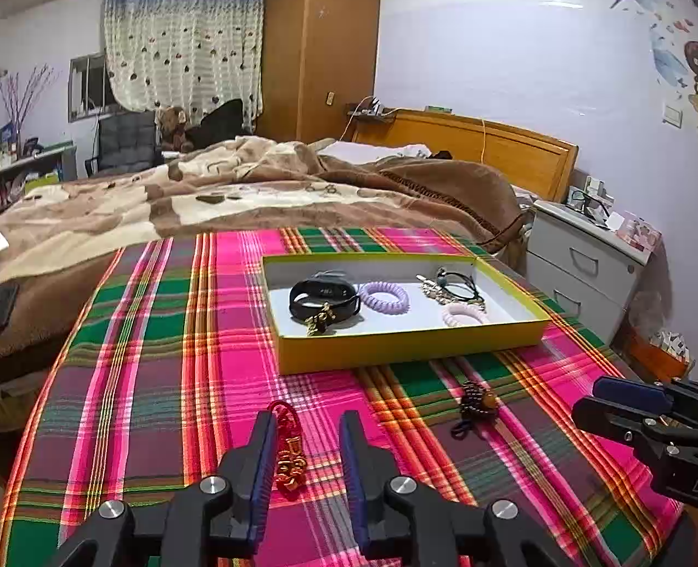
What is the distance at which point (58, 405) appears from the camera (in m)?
0.162

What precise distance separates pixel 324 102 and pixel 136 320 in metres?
2.096

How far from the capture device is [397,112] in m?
1.863

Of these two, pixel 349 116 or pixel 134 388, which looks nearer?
pixel 134 388

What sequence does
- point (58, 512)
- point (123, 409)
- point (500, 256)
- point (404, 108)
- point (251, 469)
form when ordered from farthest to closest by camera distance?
point (404, 108)
point (500, 256)
point (123, 409)
point (58, 512)
point (251, 469)

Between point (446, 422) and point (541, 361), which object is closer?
point (446, 422)

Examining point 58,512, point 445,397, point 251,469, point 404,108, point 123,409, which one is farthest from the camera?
point 404,108

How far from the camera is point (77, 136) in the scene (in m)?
1.728

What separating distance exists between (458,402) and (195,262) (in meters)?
0.341

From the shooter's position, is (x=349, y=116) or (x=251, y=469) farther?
(x=349, y=116)

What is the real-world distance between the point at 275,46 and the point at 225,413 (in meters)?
2.606

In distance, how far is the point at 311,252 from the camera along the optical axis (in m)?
0.457

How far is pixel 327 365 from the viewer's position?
0.797ft

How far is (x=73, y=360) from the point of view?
203mm

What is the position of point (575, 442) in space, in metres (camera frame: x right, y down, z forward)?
(0.186, 0.115, 0.202)

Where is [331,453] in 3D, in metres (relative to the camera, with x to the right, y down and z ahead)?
(-0.009, 0.100, 0.181)

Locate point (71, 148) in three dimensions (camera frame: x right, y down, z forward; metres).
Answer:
(-1.888, -1.068, 1.648)

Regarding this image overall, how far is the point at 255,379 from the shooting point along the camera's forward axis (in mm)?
228

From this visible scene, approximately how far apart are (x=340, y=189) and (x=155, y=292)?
876mm

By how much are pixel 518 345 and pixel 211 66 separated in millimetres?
2820

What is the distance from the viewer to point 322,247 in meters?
0.478

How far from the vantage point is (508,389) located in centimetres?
25.3

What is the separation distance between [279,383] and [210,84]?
2.763 metres
